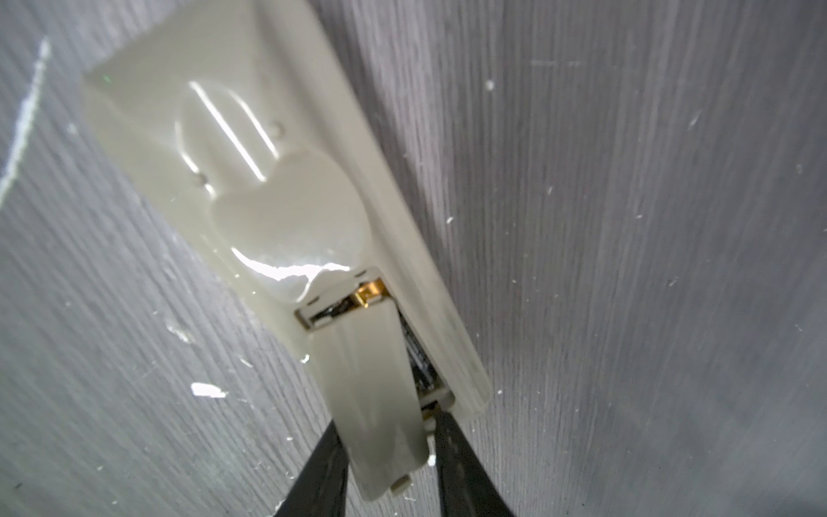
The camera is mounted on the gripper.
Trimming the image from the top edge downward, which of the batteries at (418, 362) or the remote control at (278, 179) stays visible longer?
the batteries
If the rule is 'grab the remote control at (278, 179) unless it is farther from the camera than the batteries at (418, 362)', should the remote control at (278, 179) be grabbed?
yes
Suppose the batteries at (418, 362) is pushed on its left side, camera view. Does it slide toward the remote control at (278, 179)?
no
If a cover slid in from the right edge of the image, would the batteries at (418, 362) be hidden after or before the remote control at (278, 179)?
before
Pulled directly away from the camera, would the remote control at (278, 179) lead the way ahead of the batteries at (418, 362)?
no
